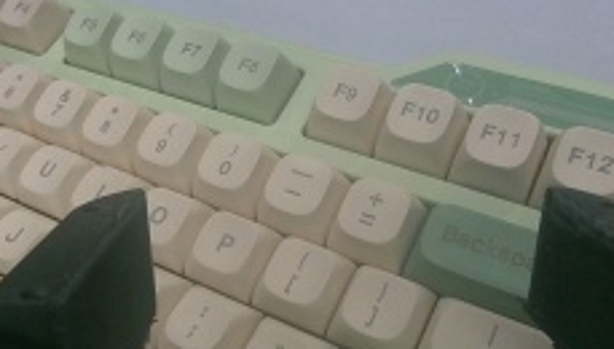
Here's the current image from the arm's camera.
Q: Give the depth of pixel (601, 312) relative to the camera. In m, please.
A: 0.078 meters
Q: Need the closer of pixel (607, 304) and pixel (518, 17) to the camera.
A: pixel (607, 304)
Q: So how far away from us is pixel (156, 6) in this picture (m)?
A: 0.243 meters
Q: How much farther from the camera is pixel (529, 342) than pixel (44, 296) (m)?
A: 0.041 meters
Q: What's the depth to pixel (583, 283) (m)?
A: 0.081 meters
